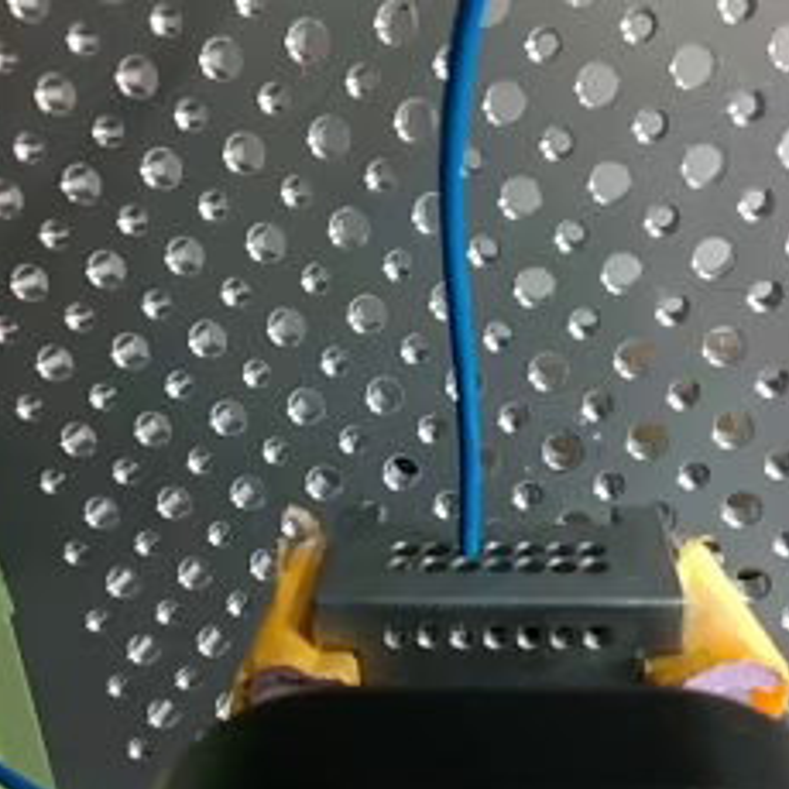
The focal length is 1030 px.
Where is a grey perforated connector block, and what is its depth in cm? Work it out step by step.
Position in the image: (550, 612)
Edges: (317, 598), (680, 598)
Span in pixels = 680 - 317 = 363 px
True span: about 4.0 cm
Distance from the camera = focal length * true span / span in pixels = 1030 * 4.0 / 363 = 11.3 cm
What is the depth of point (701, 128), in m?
0.22
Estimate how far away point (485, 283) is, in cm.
23.7
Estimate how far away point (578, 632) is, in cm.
11.3
